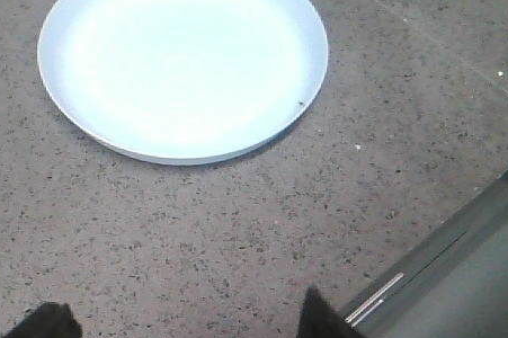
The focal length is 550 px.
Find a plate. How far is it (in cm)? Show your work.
Position in the image: (183, 68)
Edge pixels: (39, 68), (326, 68)
Span in the image = 326 - 39 = 287 px
True span ≈ 18.0 cm
Depth = focal length × true span / span in the image = 550 × 18.0 / 287 = 34.5 cm
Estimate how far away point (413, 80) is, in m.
0.366
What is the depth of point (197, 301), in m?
0.289
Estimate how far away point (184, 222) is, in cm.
31.2
